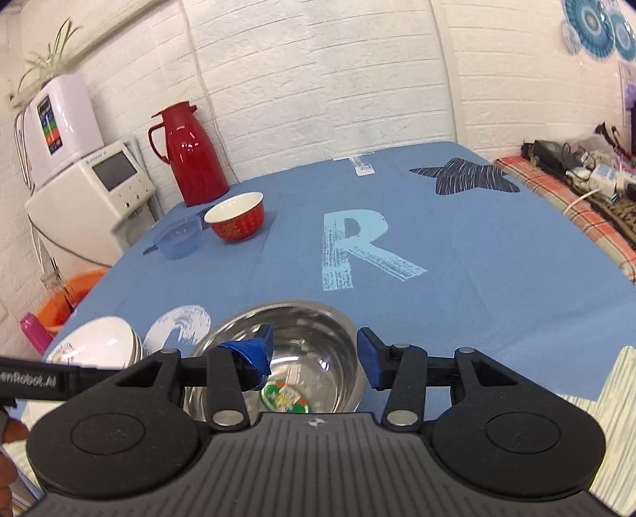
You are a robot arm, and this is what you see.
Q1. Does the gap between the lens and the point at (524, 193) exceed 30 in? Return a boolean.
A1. false

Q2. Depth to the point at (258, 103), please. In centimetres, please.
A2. The depth is 73.6 cm.

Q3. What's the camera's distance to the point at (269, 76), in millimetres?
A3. About 693 mm from the camera.

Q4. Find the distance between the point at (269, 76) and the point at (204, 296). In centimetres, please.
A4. That's roughly 63.3 cm.

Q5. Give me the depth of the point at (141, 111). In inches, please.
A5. The depth is 28.8 in.

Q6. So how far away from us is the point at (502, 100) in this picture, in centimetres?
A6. 66.8 cm from the camera.

